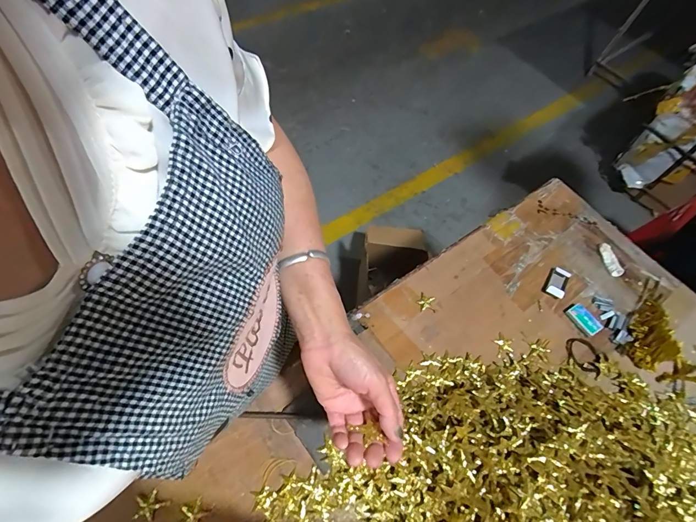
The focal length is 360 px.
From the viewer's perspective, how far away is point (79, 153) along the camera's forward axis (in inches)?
6.60

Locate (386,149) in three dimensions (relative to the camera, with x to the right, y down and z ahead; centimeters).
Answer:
(18.9, -55.0, 180.2)

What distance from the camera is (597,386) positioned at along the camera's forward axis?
544mm

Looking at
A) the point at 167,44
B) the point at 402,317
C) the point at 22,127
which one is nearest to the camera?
the point at 22,127

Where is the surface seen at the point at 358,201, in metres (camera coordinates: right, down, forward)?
(0.049, -0.288, 1.761)

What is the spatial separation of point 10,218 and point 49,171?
0.025m

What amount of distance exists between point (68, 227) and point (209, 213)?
64mm

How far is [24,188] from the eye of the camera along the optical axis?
15.5 centimetres

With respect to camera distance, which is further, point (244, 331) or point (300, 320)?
point (300, 320)

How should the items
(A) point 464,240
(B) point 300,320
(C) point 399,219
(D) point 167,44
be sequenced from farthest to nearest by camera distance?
(C) point 399,219, (A) point 464,240, (B) point 300,320, (D) point 167,44

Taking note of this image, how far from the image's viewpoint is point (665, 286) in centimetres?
66.2

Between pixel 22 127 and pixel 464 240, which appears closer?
pixel 22 127

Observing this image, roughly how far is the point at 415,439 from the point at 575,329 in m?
0.339

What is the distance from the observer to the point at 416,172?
1.749 m

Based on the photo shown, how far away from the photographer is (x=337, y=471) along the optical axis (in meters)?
0.473

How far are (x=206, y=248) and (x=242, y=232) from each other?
0.028 m

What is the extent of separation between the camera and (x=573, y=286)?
0.638 meters

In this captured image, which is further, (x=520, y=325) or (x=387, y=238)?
(x=387, y=238)

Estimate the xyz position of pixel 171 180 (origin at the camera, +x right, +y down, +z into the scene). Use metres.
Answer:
(-0.090, -0.041, 0.186)

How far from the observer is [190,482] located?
46.3 cm

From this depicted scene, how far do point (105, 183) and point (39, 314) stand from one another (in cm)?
6.6

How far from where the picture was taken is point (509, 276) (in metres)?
0.653

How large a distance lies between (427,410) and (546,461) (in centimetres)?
14.5
